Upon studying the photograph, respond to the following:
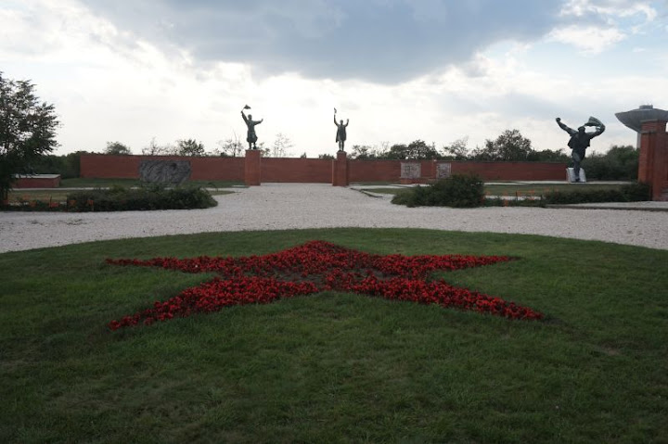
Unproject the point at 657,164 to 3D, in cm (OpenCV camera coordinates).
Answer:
(1169, -208, 1939)

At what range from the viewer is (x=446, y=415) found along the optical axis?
298 cm

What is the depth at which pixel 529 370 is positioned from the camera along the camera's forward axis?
3.55 metres

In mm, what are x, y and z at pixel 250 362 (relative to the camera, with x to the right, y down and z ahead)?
(-579, 973, 3699)

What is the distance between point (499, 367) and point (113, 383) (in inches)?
99.2

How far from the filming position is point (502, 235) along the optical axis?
977 centimetres

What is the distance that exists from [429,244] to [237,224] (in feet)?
16.0

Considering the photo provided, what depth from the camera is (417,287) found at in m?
5.48

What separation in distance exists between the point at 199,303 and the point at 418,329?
2013mm

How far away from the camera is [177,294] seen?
17.6ft

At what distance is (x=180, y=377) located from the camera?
3475 millimetres

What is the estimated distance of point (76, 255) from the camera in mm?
7785

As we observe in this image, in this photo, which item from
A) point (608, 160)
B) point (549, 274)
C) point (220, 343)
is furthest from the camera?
point (608, 160)

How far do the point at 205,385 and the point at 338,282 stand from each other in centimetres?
273

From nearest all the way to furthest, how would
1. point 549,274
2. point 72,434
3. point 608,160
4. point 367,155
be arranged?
point 72,434, point 549,274, point 608,160, point 367,155

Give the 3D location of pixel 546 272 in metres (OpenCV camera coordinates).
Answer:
(2.58, 0.61, 6.51)

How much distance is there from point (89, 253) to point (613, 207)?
1467 centimetres

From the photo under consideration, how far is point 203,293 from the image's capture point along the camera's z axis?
5203 mm

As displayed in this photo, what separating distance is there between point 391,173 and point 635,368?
44.1 meters

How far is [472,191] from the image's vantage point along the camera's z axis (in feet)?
56.9

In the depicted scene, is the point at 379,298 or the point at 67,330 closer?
the point at 67,330

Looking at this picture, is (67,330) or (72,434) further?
(67,330)
